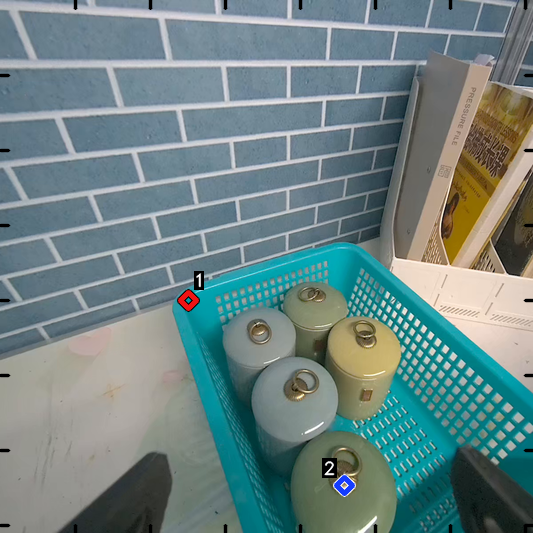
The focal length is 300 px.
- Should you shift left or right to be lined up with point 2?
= right
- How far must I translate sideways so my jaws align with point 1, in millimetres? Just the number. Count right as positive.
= -139
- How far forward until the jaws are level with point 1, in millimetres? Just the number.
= 235
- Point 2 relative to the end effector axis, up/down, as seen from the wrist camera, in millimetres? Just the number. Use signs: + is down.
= +132
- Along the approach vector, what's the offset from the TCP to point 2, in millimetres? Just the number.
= 70
